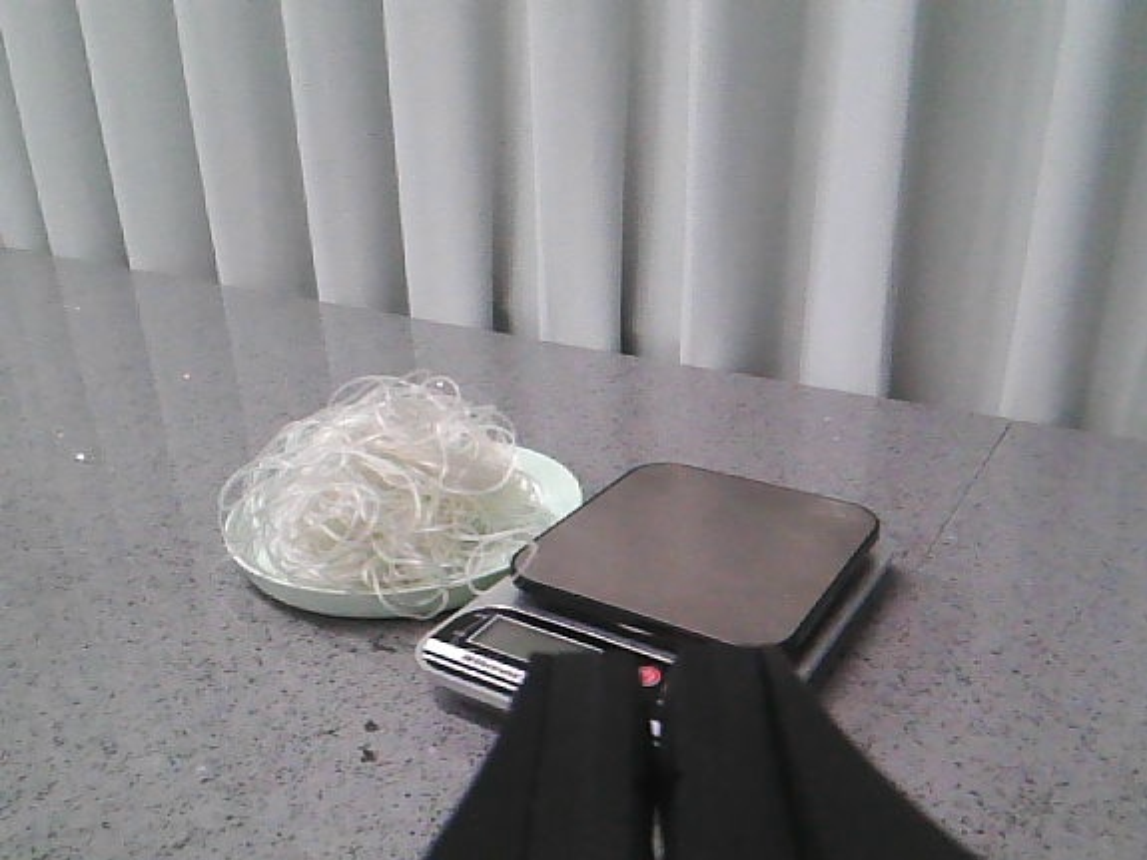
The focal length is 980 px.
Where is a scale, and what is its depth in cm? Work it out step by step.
Location: (685, 557)
Edges: (489, 590), (883, 574)
Size in pixels = sqrt((883 - 489)^2 + (590 - 574)^2) = 394 px
Physical size: about 18.8 cm
Depth = focal length * physical size / size in pixels = 980 * 18.8 / 394 = 46.8 cm
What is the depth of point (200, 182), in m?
1.070
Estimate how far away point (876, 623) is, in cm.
46.7
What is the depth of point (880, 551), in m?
0.493
